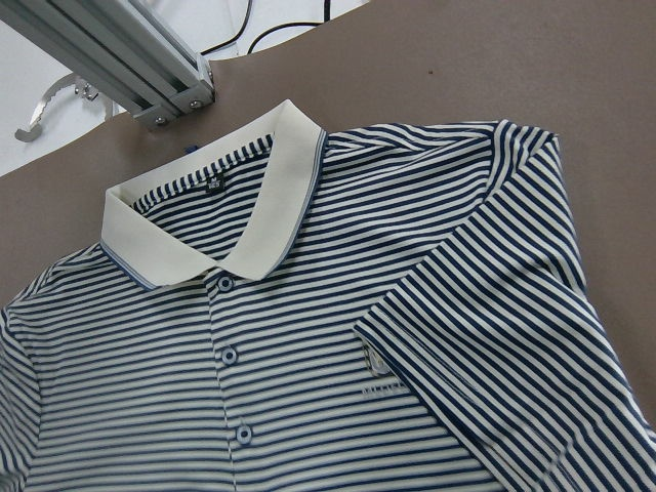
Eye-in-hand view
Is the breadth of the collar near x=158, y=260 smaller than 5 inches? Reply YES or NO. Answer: NO
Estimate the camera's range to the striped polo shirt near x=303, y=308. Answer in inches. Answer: Around 12.1 inches.
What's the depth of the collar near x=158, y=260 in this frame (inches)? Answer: Depth: 13.4 inches.
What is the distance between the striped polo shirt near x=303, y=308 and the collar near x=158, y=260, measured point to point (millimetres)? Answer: Roughly 115 millimetres in a straight line.
